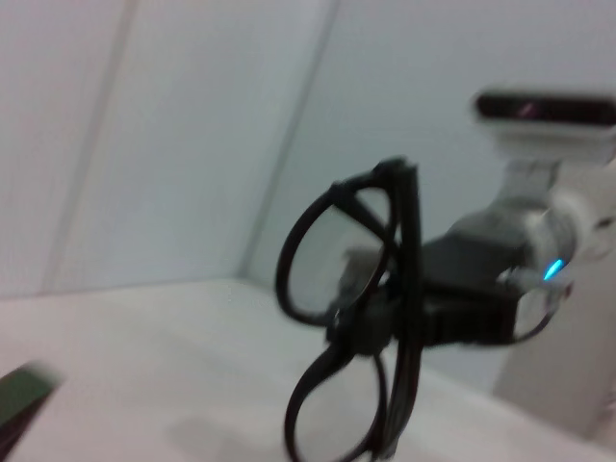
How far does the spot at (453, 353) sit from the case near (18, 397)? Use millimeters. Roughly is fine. About 633 millimetres.
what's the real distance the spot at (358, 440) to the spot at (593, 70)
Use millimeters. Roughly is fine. About 508 millimetres.
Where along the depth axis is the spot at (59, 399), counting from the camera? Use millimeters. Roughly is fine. About 399 millimetres.
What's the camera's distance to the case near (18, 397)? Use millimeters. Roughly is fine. About 240 millimetres.
